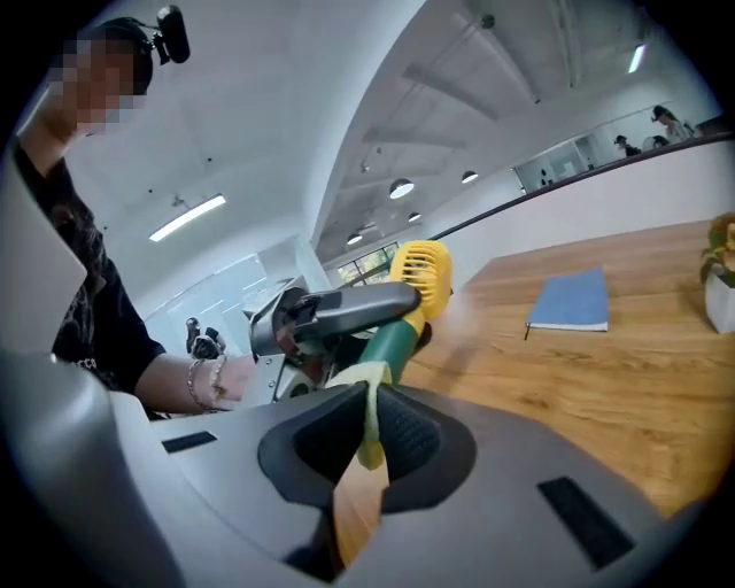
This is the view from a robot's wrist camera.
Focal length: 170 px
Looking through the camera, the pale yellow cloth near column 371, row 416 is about 0.10 m away.
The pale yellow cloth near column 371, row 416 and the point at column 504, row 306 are 0.43 m apart.
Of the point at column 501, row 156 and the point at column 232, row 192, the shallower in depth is the point at column 232, row 192.
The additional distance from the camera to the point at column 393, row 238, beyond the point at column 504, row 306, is 5.95 m.
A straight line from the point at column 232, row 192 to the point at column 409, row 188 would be 3.39 m long.
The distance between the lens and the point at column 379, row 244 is 6.22 m.
